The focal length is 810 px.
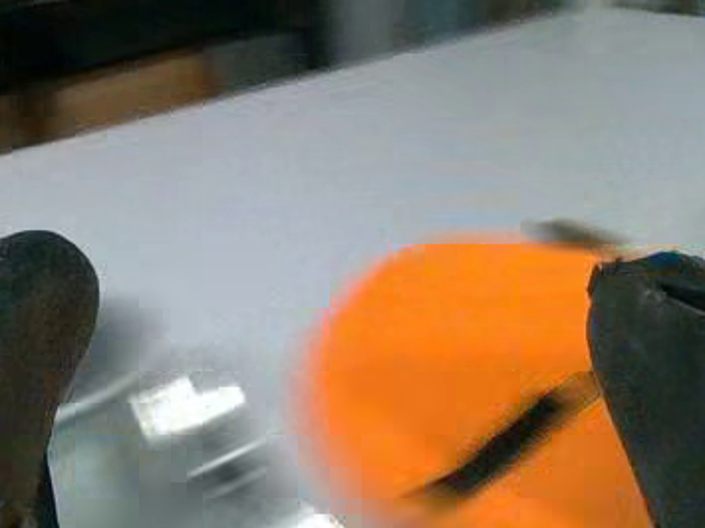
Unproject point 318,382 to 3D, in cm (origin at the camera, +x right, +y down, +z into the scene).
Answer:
(-1.5, 4.9, 34.0)

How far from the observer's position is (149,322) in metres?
0.400

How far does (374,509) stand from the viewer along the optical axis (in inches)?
11.51

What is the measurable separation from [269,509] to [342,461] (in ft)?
0.108

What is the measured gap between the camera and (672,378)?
0.285ft

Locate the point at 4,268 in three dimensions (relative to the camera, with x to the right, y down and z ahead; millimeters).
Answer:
(-35, 1, 80)

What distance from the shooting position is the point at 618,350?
0.322 feet

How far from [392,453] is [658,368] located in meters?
0.231

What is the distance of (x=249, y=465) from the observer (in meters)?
0.309

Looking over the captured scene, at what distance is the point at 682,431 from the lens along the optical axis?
0.085 m

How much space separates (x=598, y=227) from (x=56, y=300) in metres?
0.434

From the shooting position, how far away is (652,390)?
91 mm

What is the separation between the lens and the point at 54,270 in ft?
0.286

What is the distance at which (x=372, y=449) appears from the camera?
0.312 m

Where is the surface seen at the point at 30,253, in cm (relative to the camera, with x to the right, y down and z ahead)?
(-3.5, -0.1, 8.5)
